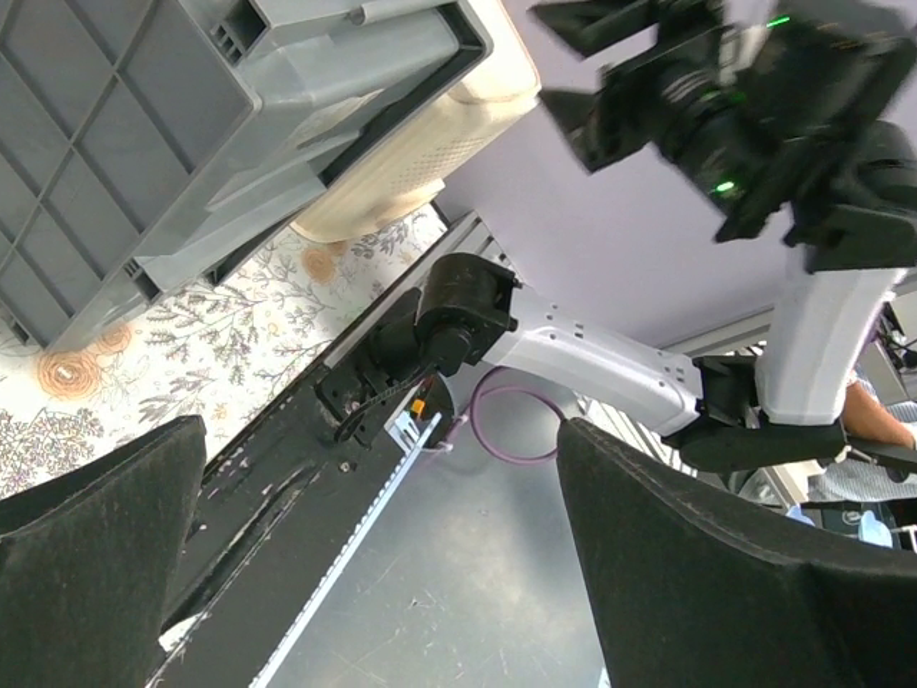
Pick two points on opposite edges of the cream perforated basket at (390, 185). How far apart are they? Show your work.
Real span ≈ 26.2 cm
Edges: (353, 238), (518, 36)
Span in pixels = √((518 - 353)² + (238 - 36)²) = 261 px
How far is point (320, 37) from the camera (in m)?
0.234
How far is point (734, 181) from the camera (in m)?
0.359
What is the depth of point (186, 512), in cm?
13.8
